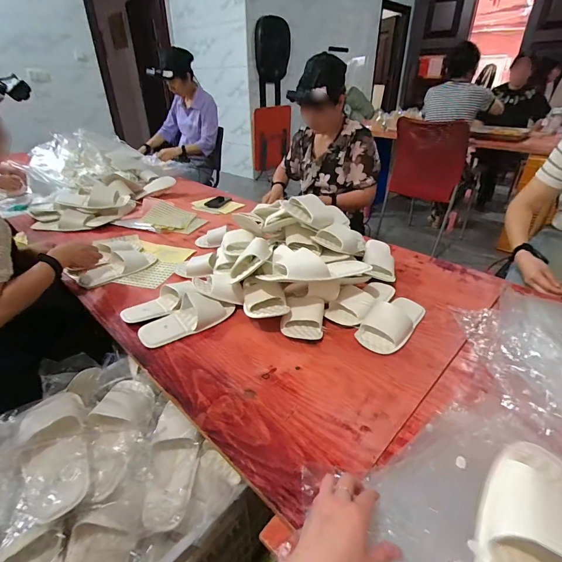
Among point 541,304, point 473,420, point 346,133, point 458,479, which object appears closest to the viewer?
point 458,479

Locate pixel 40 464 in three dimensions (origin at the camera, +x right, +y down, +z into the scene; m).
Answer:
(-0.377, 0.288, 0.521)

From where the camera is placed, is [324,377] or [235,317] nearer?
[324,377]

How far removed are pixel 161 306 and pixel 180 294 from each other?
0.235 ft

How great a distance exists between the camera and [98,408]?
0.610 metres

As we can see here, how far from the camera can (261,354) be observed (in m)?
0.714

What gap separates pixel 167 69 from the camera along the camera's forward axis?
2.016 metres

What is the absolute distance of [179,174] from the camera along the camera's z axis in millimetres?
2156

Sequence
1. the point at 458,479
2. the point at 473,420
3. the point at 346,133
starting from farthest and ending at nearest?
the point at 346,133 → the point at 473,420 → the point at 458,479

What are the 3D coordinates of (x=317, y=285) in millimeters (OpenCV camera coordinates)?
(87, 12, 793)

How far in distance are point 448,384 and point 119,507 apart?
2.017 feet

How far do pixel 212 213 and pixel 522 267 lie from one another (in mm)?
1209

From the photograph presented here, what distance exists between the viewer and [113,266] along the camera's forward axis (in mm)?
1016

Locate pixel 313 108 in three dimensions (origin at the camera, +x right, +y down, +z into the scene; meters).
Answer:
(0.134, -0.709, 1.365)

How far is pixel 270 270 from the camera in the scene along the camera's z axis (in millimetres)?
847

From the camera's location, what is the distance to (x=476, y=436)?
0.503 m

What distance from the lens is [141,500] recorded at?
21.48 inches

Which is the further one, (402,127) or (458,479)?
(402,127)

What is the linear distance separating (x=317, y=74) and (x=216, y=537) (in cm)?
146.4

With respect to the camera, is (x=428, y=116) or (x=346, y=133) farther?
(x=428, y=116)

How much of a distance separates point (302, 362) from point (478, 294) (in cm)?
57.9

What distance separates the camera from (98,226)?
1.317 meters

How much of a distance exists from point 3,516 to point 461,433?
696 millimetres
